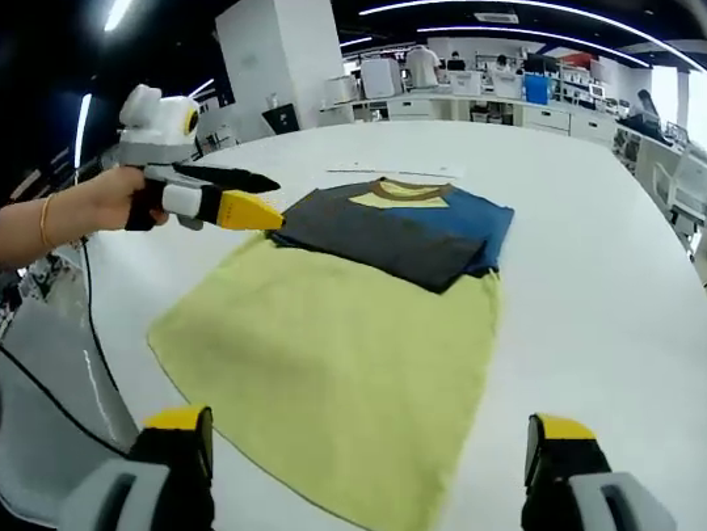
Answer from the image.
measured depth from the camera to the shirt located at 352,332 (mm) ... 230
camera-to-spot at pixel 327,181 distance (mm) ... 546
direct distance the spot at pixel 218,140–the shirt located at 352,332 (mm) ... 5934
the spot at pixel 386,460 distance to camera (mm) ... 140
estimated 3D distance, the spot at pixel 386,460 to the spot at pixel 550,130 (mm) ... 2248
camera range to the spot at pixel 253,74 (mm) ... 2097
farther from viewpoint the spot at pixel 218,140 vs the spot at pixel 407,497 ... spot at pixel 218,140
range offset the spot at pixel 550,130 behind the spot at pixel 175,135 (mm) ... 1290
